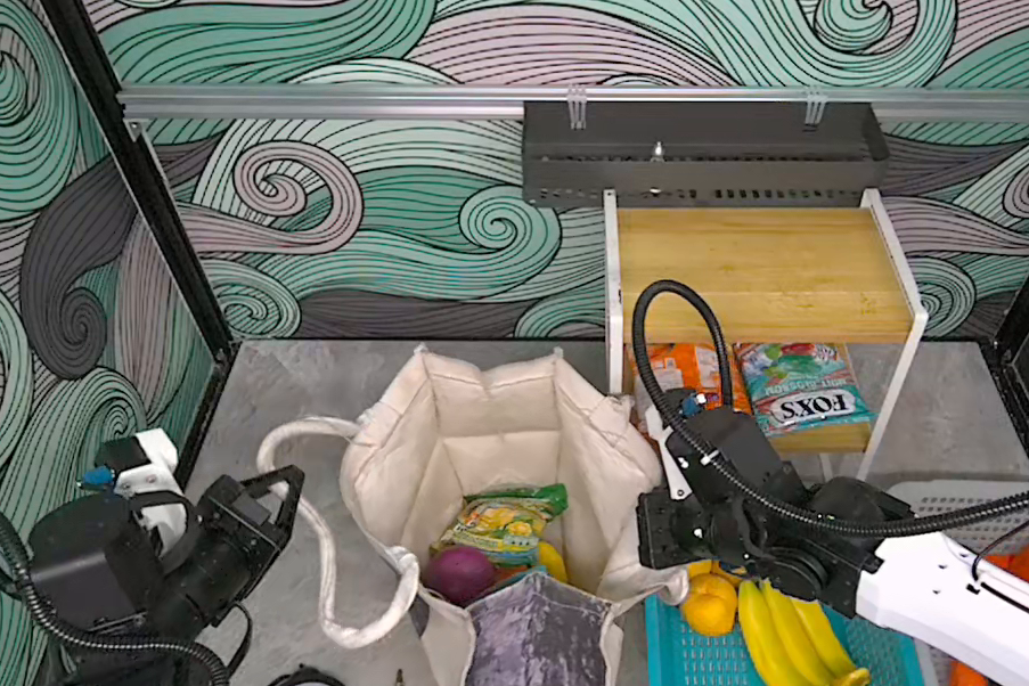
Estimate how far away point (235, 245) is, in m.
1.152
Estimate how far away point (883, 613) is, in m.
0.526
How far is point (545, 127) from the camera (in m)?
0.974
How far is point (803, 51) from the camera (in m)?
0.940
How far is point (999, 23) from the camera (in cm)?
91.6
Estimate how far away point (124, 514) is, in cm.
50.5
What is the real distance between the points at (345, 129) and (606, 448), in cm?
53.9
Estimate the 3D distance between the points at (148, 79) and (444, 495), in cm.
59.3
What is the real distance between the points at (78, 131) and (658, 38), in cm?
66.3
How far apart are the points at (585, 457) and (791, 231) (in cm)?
32.8
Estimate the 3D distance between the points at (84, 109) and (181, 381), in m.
0.377
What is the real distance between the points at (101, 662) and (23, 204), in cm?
57.4
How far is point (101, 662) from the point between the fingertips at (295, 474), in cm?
22.2
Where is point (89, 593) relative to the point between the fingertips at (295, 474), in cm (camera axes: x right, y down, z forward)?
-4.6, 5.2, -21.5
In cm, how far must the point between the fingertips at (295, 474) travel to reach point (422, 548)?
25.1
